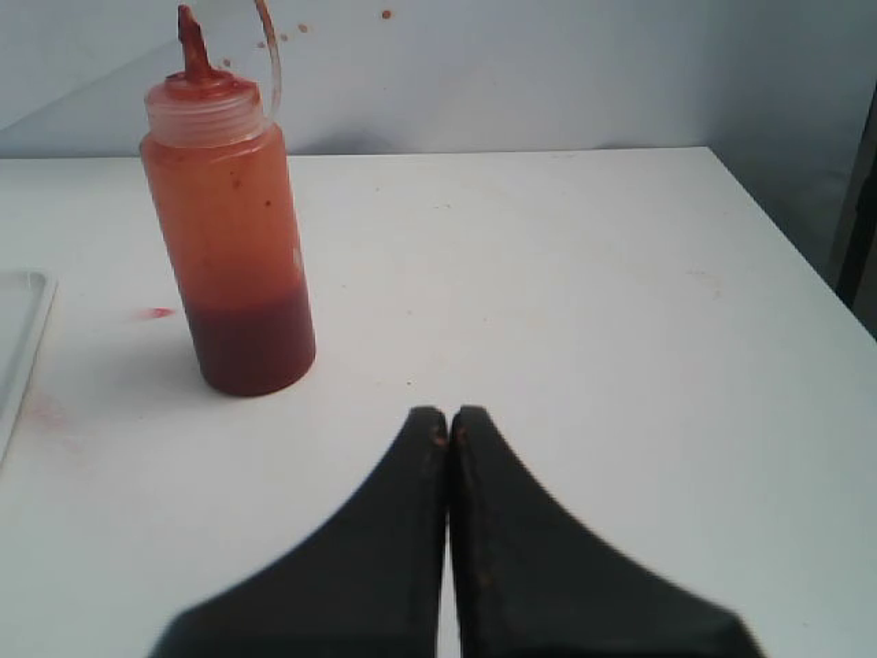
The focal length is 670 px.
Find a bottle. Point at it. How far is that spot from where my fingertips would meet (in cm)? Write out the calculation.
Where the fingertips would meet: at (446, 490), depth: about 12.0 cm
Bottle: at (235, 221), depth: about 33.7 cm
Ahead = object depth - fingertip depth = 33.7 - 12.0 = 21.7 cm
Right of the fingertips: about -10.2 cm
Down from the fingertips: about -7.3 cm
Straight-line distance = sqrt(ahead^2 + right^2 + down^2) = sqrt(21.7^2 + (-10.2)^2 + (-7.3)^2) = 25.1 cm
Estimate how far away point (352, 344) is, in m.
0.44
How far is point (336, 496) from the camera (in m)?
0.34
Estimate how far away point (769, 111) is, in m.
0.68
